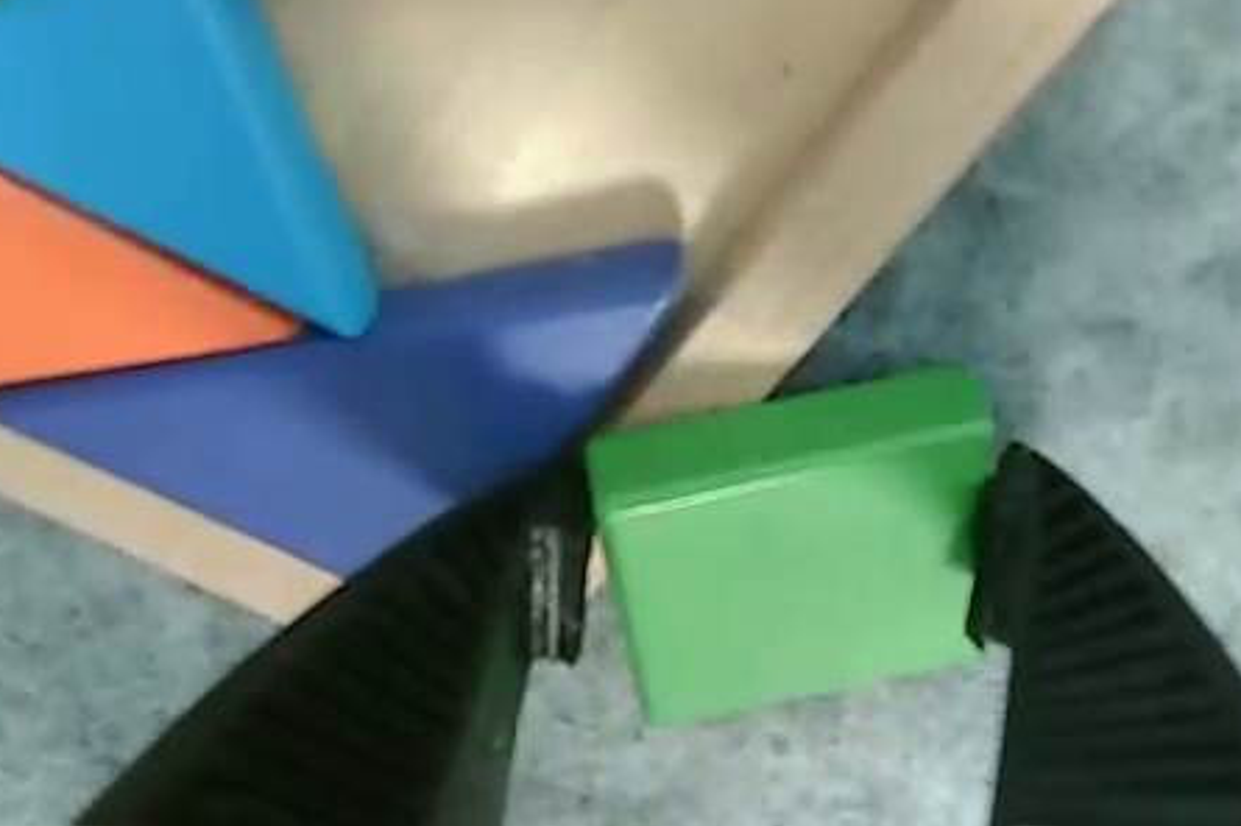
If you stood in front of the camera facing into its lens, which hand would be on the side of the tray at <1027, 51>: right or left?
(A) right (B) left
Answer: (B) left
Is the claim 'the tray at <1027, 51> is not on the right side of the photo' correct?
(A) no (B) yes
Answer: (A) no
